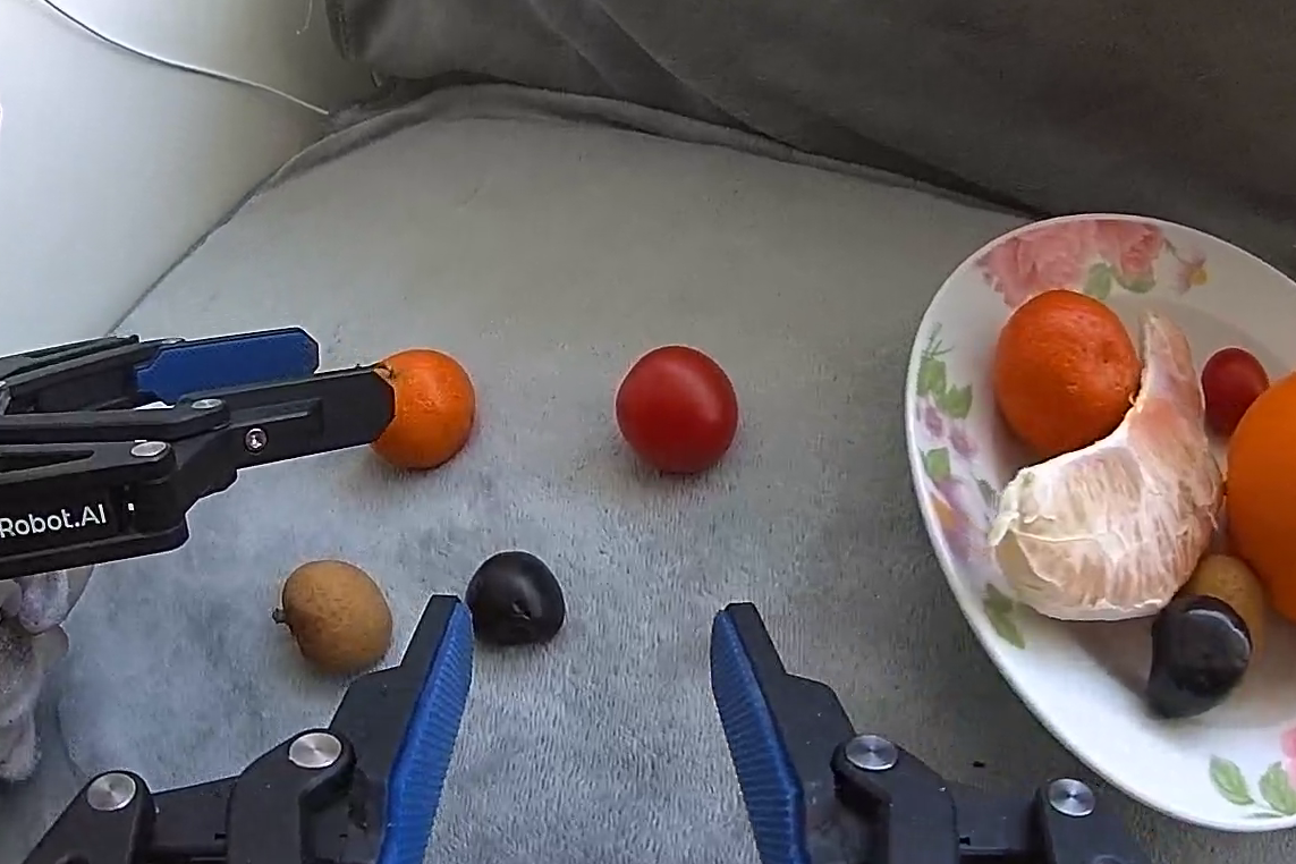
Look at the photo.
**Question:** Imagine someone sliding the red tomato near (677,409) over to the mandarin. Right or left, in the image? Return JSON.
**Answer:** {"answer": "left"}

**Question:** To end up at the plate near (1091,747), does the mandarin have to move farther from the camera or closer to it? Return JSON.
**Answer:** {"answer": "closer"}

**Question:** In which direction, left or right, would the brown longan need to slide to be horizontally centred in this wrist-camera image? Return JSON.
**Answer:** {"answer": "right"}

